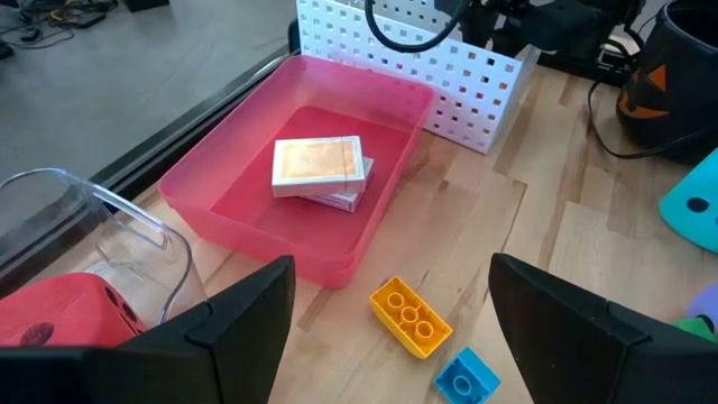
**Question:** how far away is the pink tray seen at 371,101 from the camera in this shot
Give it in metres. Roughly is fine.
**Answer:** 0.46

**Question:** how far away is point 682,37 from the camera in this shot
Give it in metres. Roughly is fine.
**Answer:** 0.37

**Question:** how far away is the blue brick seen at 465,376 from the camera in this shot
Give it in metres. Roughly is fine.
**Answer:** 0.25

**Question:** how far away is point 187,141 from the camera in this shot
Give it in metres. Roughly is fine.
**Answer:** 0.41

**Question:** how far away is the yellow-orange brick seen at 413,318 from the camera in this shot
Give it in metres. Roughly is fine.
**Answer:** 0.29

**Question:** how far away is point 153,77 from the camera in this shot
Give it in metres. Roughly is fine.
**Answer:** 2.16

